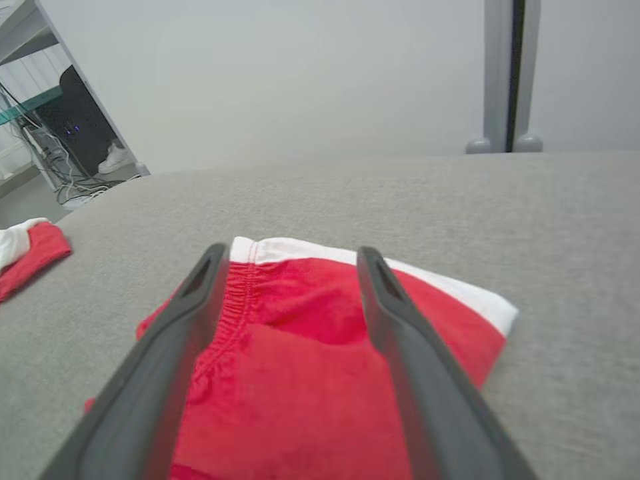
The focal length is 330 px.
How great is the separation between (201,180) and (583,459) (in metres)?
0.443

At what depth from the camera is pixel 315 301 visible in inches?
6.67

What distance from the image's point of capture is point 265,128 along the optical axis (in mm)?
706

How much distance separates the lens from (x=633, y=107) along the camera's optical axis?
1.477ft

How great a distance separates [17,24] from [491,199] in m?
1.654

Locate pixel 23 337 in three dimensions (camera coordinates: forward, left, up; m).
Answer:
(0.256, 0.256, -0.084)

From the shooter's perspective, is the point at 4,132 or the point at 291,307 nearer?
the point at 291,307

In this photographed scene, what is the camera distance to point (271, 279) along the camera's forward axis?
181 millimetres

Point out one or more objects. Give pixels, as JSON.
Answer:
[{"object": "garment", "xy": [298, 334]}]

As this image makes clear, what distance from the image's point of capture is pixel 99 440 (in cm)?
5.0

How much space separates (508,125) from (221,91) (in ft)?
1.833

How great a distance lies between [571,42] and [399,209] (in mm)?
401

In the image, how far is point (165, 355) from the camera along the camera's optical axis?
0.066 meters

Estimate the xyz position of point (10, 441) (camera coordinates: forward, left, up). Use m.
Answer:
(0.181, 0.193, -0.126)

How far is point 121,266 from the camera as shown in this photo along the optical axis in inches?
11.77

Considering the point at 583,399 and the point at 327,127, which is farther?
the point at 327,127

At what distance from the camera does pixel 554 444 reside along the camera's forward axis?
123 millimetres

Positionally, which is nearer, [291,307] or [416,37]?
[291,307]
